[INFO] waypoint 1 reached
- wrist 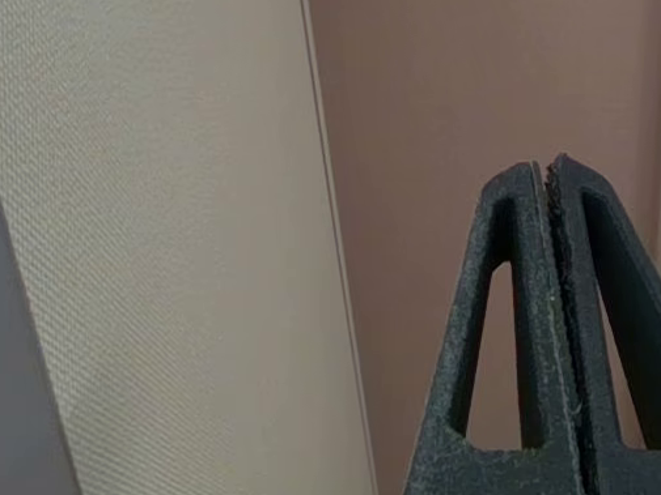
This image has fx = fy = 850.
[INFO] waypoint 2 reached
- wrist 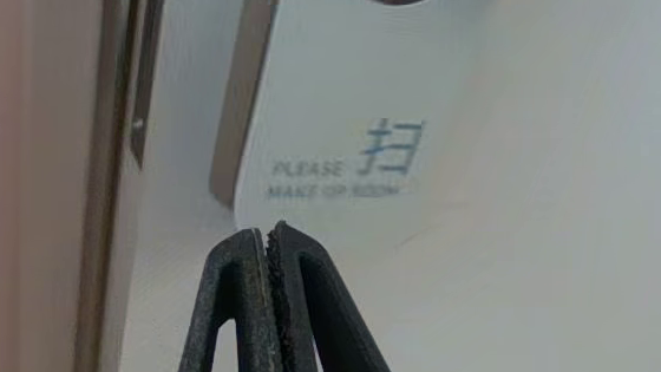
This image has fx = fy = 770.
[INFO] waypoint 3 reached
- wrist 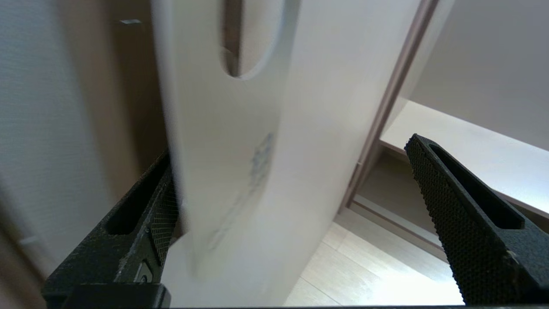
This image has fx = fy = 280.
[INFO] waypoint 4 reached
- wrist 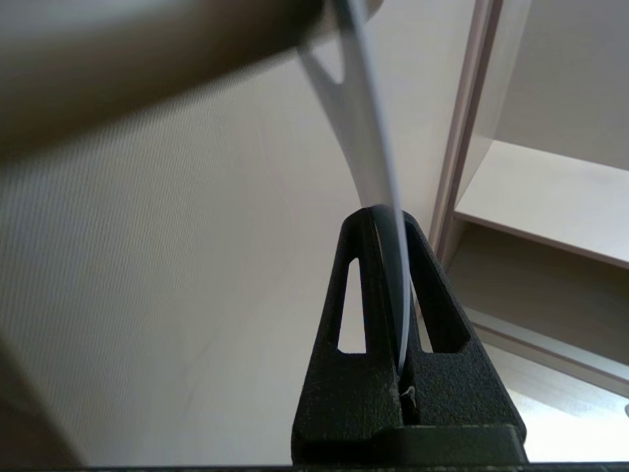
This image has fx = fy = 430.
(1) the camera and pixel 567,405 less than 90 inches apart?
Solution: yes
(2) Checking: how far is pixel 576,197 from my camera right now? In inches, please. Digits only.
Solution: 38.6
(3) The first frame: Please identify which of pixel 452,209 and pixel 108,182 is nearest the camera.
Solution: pixel 108,182
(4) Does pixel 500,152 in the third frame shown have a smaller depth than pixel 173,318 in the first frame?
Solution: no
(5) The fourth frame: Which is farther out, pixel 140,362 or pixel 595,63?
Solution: pixel 595,63
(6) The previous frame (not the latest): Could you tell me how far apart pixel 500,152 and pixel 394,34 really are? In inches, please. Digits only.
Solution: 28.0
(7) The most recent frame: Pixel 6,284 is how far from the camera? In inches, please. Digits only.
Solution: 5.7
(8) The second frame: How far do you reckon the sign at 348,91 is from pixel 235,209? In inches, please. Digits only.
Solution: 2.6
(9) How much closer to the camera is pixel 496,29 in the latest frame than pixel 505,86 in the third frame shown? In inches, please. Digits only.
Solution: 9.7
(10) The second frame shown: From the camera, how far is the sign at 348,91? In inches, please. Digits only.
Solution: 12.3
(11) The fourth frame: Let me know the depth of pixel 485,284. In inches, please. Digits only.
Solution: 44.8
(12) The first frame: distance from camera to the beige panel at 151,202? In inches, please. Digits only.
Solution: 8.6
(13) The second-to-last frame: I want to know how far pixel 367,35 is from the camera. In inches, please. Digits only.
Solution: 18.3
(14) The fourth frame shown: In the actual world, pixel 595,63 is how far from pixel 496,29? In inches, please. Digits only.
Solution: 14.3
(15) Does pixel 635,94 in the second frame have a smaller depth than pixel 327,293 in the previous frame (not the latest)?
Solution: yes
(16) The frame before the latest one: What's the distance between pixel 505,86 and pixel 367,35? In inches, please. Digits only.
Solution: 34.7
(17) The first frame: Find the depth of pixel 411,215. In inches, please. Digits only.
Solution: 24.5
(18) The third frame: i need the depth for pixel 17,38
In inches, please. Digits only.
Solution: 3.5
